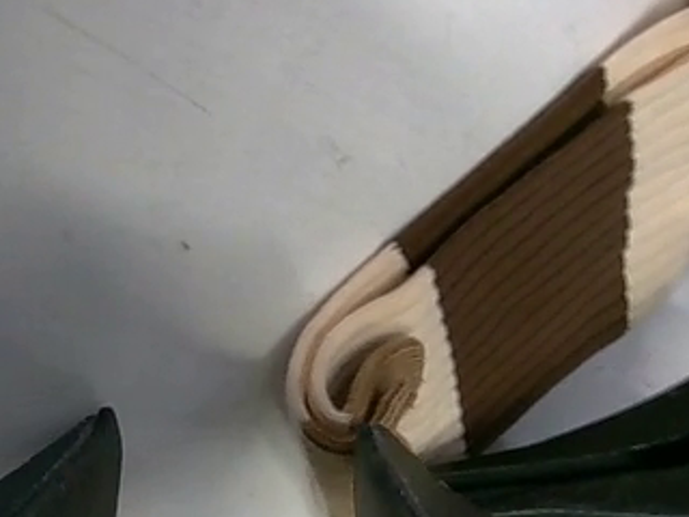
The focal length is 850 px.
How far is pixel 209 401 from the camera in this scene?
0.162 m

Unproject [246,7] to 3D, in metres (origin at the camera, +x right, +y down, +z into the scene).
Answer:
(-0.016, -0.039, 0.135)

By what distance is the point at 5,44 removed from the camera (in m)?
0.111

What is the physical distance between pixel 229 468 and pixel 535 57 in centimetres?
10.9

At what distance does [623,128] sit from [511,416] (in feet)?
0.252

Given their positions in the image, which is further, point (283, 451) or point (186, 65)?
point (283, 451)

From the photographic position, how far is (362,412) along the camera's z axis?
180 millimetres

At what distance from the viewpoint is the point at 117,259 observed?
0.445 ft

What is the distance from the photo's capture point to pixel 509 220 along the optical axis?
0.635ft

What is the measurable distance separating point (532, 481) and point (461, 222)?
0.214 feet

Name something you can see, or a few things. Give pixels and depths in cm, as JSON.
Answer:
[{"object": "banded sock", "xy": [541, 235], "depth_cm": 20.2}, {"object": "small tan roll", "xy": [369, 393], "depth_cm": 18.0}]

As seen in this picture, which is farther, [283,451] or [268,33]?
[283,451]

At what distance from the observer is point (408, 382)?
0.185 meters

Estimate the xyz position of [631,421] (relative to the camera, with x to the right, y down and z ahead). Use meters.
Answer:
(0.071, 0.041, 0.214)

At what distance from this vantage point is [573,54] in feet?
0.648

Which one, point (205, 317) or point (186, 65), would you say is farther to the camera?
point (205, 317)

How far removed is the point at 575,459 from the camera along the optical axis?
0.204 meters

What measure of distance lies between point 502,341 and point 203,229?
91 millimetres
